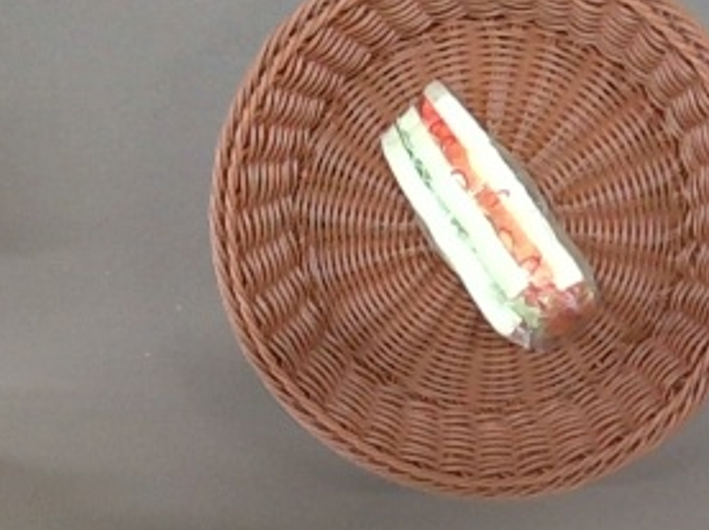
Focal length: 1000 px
Depth estimate for the round reddish-brown wicker basket at (303,293), please. Report lengths in inches. Round it. Say it as you would aloud. Twenty-three inches
Given the sandwich at (490,218) and the point at (136,329), return the one farther from the camera. The point at (136,329)
Which is nearest the camera out of the point at (472,236) and the point at (37,106)? The point at (472,236)
So how far away from us is the point at (436,482) in this picture, in inches? Round it. Say it as you would aloud. Twenty-one inches
please estimate depth for the point at (341,477)
Report lengths in inches. Round it. Say it as you would aloud. Twenty-four inches
how far away is the point at (108,60) from the camera in this shot
Report lengths in inches. Round it. Say it as you would aloud. Twenty-three inches
depth from camera for the point at (441,19)
Report lengths in inches. Round it. Say it as you would aloud. Twenty-two inches
Report the point-to-point distance between the point at (341,477) and the point at (37,106). Report lengths in inches. Round it. Say it as you would aloud. Eleven inches
